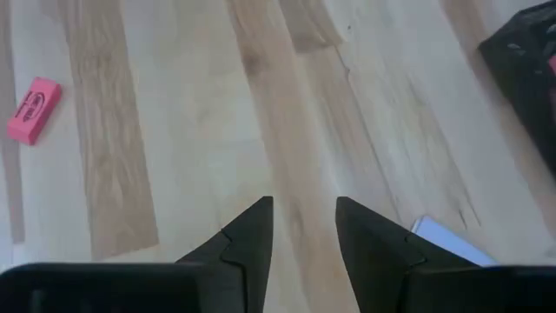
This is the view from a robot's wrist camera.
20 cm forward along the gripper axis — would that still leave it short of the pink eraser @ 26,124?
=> no
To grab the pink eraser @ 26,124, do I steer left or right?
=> left
